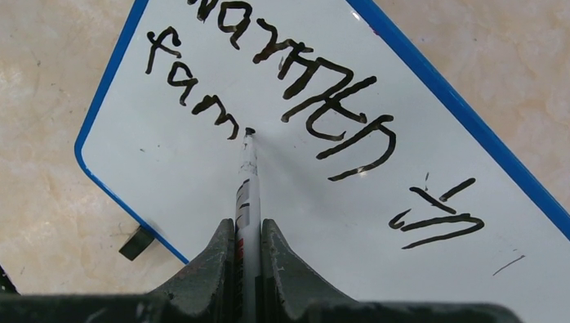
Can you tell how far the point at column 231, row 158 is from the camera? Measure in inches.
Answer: 7.6 in
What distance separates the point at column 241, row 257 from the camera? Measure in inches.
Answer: 4.0 in
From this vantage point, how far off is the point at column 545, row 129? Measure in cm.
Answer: 36.9 cm
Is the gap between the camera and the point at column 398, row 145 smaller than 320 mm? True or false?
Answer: true
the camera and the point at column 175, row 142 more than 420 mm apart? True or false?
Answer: false
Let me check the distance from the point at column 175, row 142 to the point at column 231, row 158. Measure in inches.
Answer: 1.4 in
